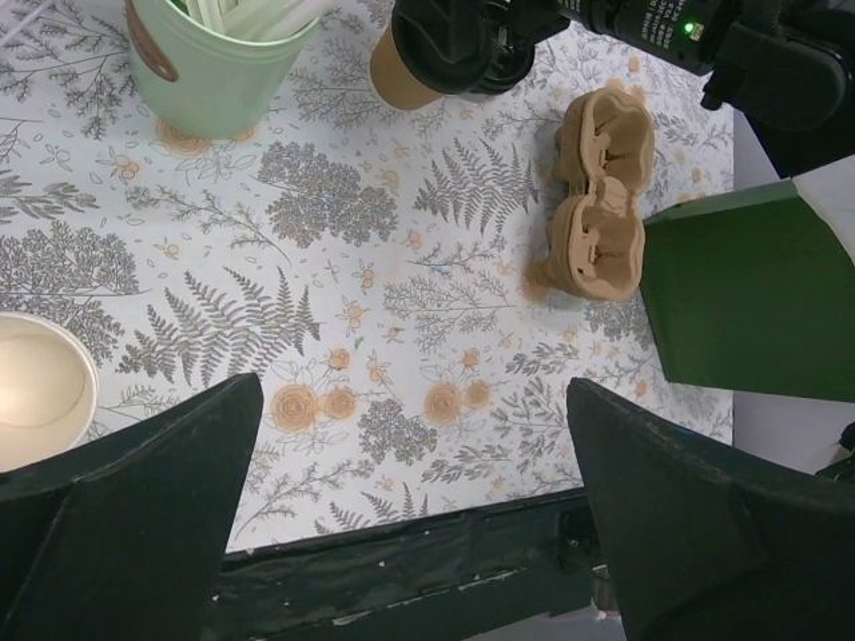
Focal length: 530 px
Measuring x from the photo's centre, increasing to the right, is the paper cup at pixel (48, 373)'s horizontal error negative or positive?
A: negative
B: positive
A
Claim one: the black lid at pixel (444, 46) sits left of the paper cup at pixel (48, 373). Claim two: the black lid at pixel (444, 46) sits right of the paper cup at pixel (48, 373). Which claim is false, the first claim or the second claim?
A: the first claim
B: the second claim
A
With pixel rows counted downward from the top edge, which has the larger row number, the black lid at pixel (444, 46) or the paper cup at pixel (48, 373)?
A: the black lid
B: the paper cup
B
